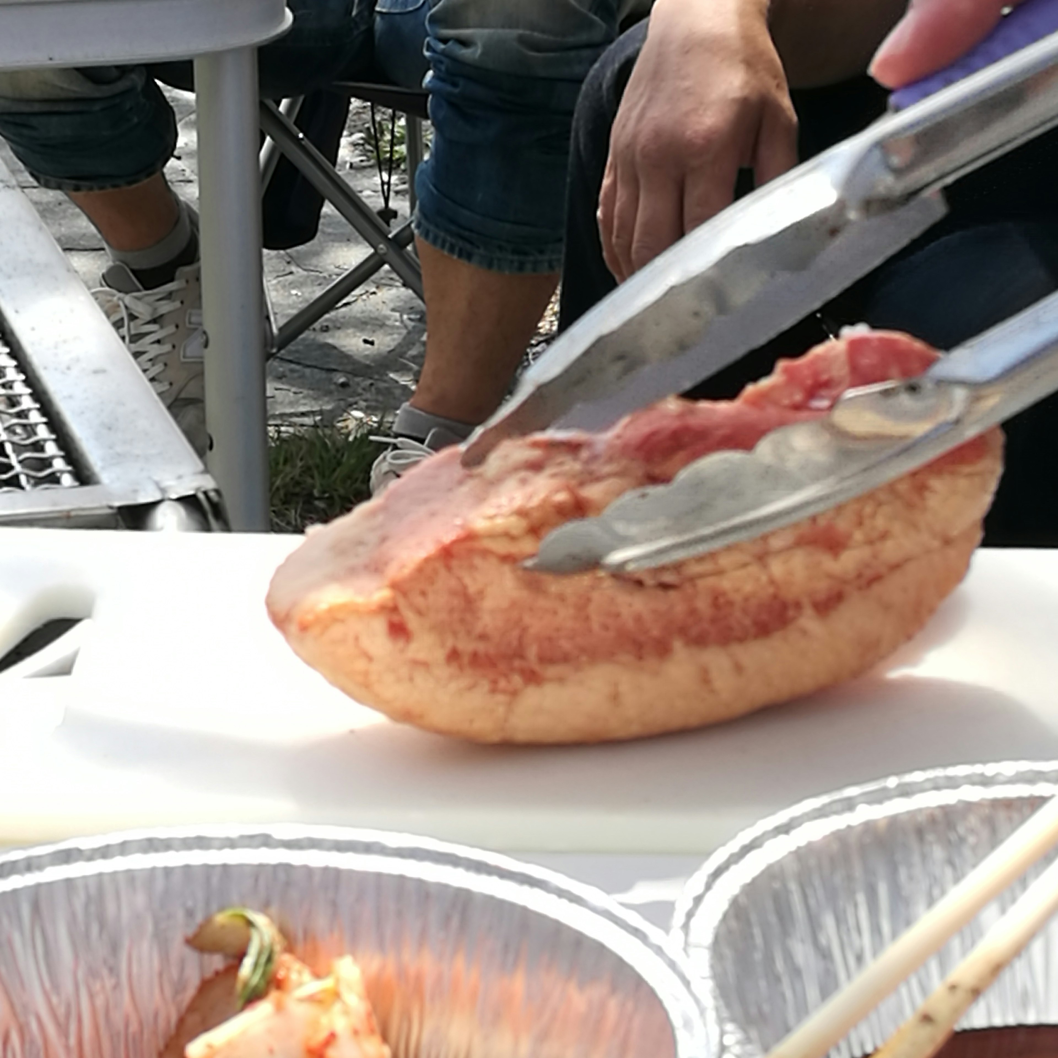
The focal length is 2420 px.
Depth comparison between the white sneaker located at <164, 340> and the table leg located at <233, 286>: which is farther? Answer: The white sneaker.
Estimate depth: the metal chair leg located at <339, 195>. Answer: 2.23m.
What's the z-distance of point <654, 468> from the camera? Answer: 1.16m.
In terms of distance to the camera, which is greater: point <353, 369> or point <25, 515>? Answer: Point <353, 369>.
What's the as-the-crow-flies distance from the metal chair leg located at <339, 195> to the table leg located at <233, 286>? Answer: 0.67m.
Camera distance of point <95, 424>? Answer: 1.36m.
